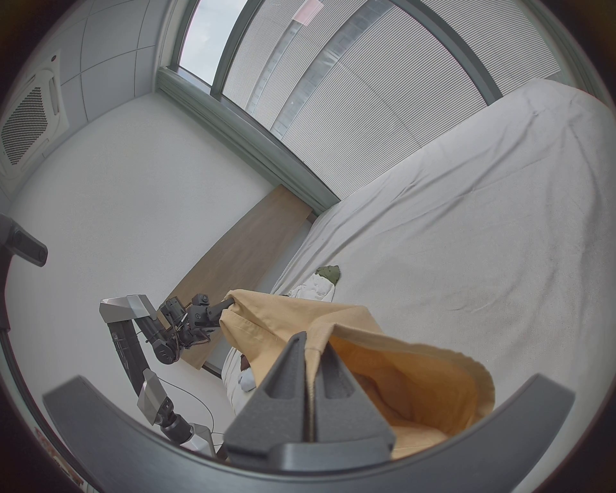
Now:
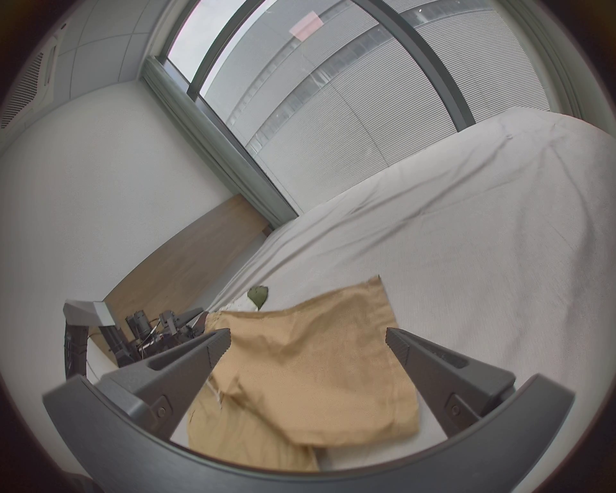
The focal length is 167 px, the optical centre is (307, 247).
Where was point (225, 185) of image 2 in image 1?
[265, 178]
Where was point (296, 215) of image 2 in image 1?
[338, 199]
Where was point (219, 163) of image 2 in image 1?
[257, 158]
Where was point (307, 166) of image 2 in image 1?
[346, 150]
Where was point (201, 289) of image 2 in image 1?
[260, 278]
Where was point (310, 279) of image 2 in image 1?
[384, 253]
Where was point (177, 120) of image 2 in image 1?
[207, 123]
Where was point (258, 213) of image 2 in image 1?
[301, 201]
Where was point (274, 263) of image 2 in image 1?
[335, 245]
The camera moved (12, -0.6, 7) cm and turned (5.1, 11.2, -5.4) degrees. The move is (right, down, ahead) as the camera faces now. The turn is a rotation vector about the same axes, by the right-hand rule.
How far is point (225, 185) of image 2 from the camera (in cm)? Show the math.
Match in image 1: (265, 178)
Lens distortion: too large to triangulate
Estimated depth ~ 138.3 cm
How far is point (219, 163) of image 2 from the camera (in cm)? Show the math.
Match in image 1: (257, 158)
Lens distortion: too large to triangulate
Estimated depth ~ 121.6 cm
